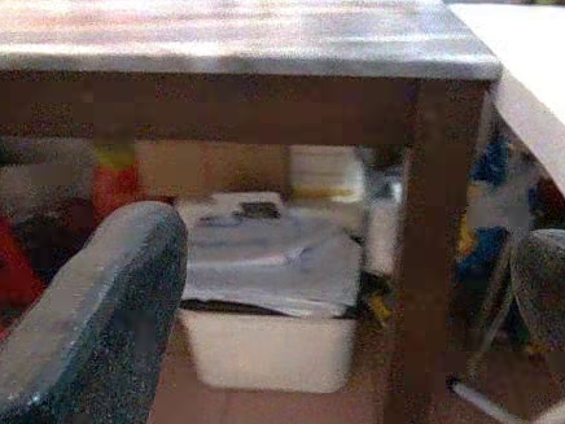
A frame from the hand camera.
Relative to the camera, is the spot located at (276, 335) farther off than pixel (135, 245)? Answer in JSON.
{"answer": true}
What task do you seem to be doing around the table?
looking under the table
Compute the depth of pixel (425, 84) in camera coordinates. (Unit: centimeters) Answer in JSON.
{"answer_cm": 45.1}
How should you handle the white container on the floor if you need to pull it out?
Keep it level and slide it out slowly so the things piled on top don't fall off.
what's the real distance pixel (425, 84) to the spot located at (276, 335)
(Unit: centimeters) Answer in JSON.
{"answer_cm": 59.1}
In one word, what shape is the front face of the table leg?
Rectangular
